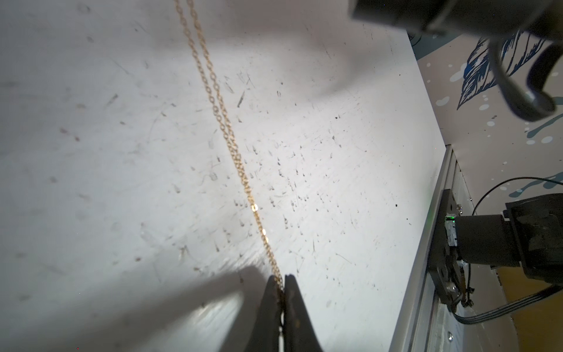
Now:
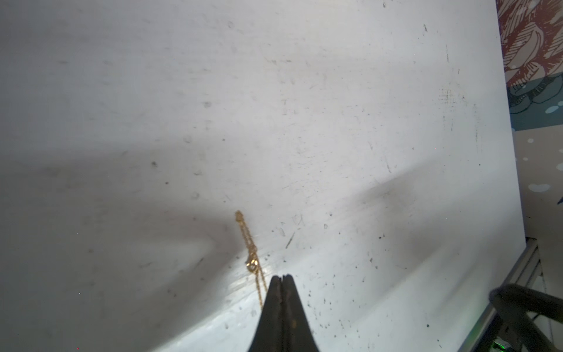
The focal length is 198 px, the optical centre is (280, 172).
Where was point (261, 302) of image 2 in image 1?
[221, 165]
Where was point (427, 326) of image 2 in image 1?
[396, 205]
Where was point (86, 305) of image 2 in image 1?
out of view
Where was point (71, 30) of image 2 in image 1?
out of view
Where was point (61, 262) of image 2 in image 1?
out of view
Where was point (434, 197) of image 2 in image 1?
[373, 91]
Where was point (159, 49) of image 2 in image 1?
out of view
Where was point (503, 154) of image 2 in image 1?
[414, 71]
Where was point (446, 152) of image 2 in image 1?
[373, 55]
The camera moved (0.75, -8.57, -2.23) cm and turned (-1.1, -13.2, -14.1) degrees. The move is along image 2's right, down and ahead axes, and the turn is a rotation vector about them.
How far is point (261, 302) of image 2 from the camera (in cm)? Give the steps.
Same point in image 1: (221, 165)
Lens distortion: small, but non-square pixels can throw off triangulation
Depth by eye: about 12.4 cm
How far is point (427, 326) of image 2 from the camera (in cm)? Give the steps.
Same point in image 1: (396, 205)
Lens distortion: small, but non-square pixels can throw off triangulation
Depth by eye: about 21.1 cm
